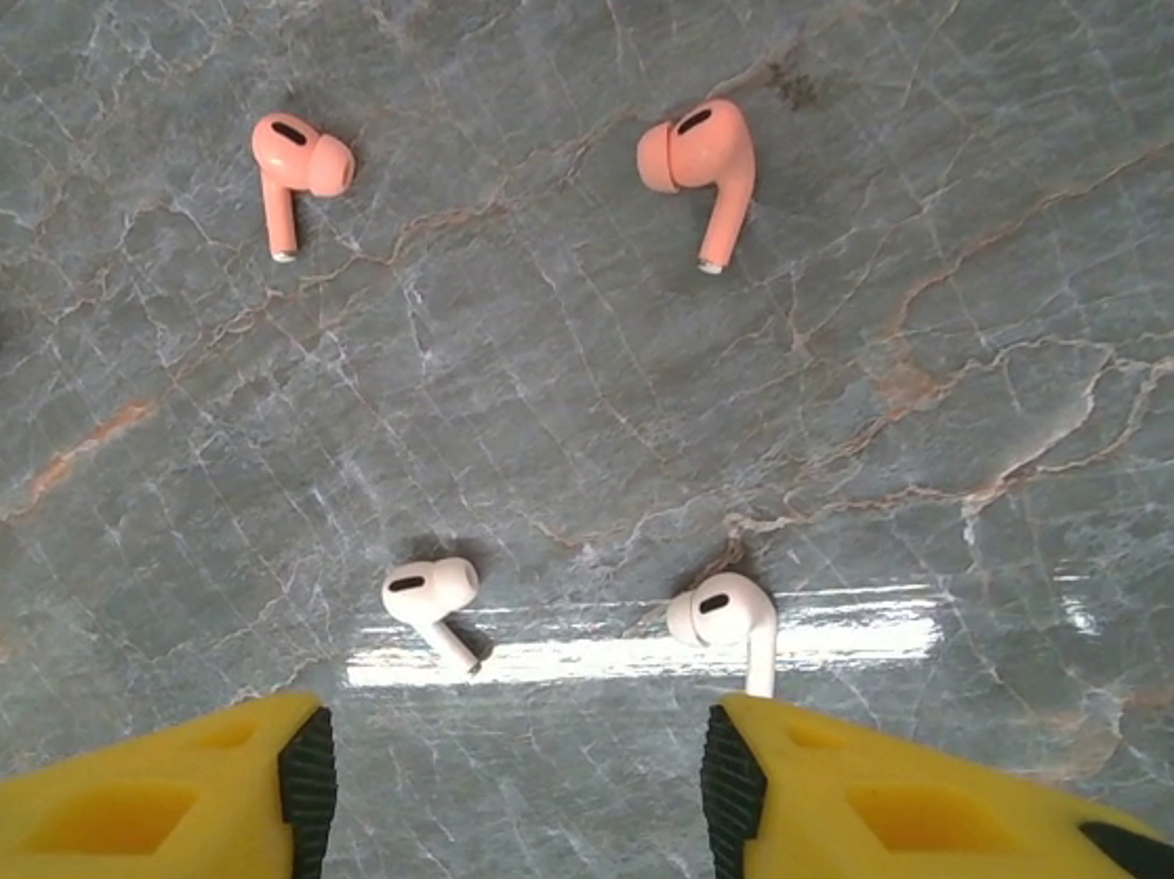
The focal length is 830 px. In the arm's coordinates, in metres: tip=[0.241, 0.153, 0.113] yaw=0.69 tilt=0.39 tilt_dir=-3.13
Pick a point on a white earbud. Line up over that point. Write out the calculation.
White earbud: pixel (724, 608)
Going straight down, the gripper lands at: (652, 490)
Error right in the image ≈ 0.018 m
Error up in the image ≈ -0.020 m
Image right, in the arm's axes = (cos(yaw), sin(yaw)) = (cos(0.69), sin(0.69)) = (0.771, 0.637)
Image up, in the arm's axes = (-sin(yaw), cos(yaw)) = (-0.637, 0.771)
Move = error right × image right + error up × image up = 0.018 × (0.771, 0.637) + (-0.020) × (-0.637, 0.771) = (0.027, -0.004) m
Target = tip + move = (0.241, 0.153) + (0.027, -0.004) = (0.268, 0.149) m
Length of the move = √(0.027² + (-0.004)²) = 0.027 m
Lined up already (within 0.02 m)? 0.027 ≥ 0.02, so no
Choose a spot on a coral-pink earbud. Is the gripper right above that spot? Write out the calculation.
Coral-pink earbud: pixel (299, 156)
Going straight down, the gripper lands at: (652, 490)
Error right in the image ≈ -0.078 m
Error up in the image ≈ 0.074 m
Image right, in the arm's axes = (cos(yaw), sin(yaw)) = (cos(0.69), sin(0.69)) = (0.771, 0.637)
Image up, in the arm's axes = (-sin(yaw), cos(yaw)) = (-0.637, 0.771)
Move = error right × image right + error up × image up = -0.078 × (0.771, 0.637) + 0.074 × (-0.637, 0.771) = (-0.107, 0.007) m
Target = tip + move = (0.241, 0.153) + (-0.107, 0.007) = (0.134, 0.160) m
Length of the move = √((-0.107)² + 0.007²) = 0.107 m
Lined up (within 0.02 m)? 0.107 ≥ 0.02, so no
